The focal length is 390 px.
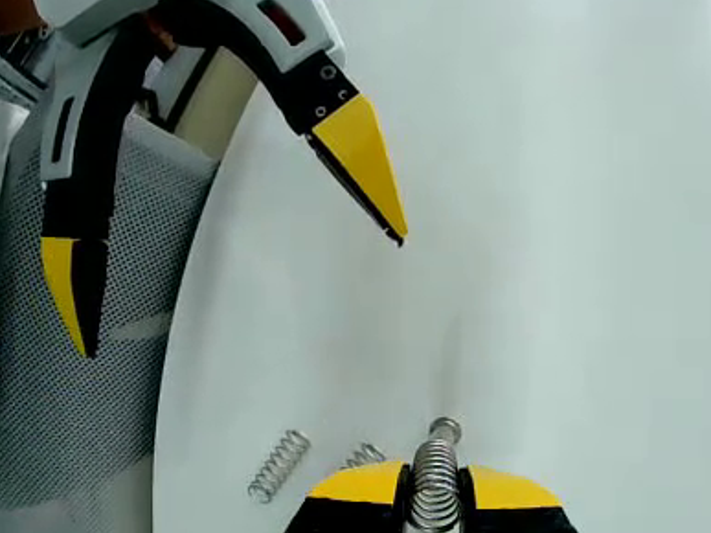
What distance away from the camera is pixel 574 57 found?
221 mm

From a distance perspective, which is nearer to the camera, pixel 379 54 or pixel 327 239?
pixel 327 239

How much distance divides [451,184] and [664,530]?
251 mm

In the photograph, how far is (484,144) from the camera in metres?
0.22

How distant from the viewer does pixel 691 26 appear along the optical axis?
0.20 m

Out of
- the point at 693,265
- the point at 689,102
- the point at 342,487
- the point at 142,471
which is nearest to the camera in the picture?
the point at 342,487

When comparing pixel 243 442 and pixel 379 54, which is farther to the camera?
pixel 379 54

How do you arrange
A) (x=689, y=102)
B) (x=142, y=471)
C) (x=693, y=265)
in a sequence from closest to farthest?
(x=693, y=265), (x=689, y=102), (x=142, y=471)

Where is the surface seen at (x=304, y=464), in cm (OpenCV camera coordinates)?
(-3.4, 11.4, 20.7)

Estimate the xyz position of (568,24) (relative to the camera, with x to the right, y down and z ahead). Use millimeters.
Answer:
(156, -195, 229)

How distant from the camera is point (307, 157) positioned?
10.11 inches

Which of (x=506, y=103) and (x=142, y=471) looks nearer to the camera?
(x=506, y=103)

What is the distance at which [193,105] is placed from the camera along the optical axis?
138.4cm

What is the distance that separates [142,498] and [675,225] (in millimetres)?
445

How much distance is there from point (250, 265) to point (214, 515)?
17.4cm

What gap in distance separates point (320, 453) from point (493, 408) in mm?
101

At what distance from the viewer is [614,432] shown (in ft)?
0.53

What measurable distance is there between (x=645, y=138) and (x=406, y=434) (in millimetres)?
238

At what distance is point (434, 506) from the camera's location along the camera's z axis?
8.7 centimetres

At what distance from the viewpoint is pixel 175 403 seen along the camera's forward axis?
243mm

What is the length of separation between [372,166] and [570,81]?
19.6 cm

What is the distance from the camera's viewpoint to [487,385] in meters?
0.19

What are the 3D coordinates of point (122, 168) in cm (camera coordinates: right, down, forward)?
(-16.7, -6.9, 23.4)
